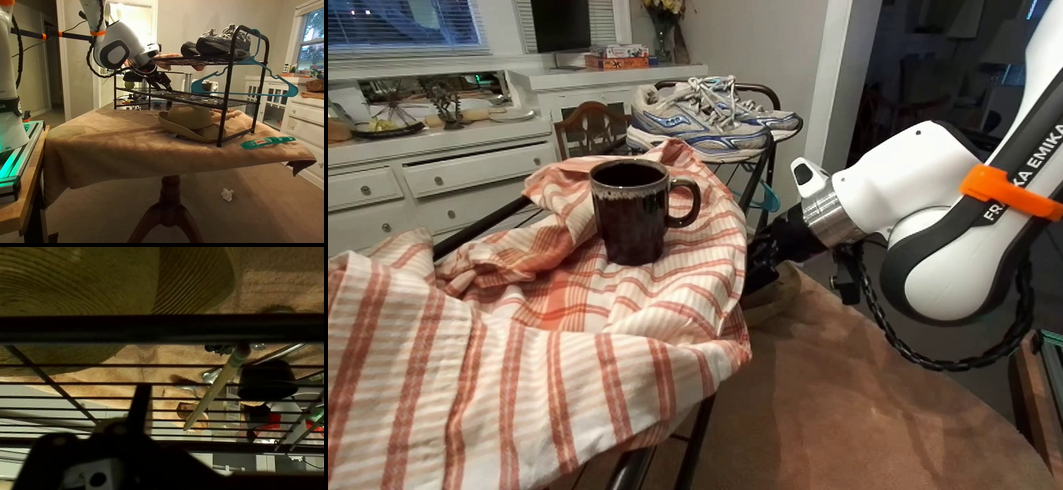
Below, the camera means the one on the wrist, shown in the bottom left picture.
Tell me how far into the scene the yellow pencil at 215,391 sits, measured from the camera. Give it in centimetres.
21.0 centimetres
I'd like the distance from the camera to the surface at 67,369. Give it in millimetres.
217 millimetres
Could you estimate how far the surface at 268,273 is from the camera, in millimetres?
312 millimetres
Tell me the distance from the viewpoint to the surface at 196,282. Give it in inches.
11.7 inches
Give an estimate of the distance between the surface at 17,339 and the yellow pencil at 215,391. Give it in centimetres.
11.6 centimetres
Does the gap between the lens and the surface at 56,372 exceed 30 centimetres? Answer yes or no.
no
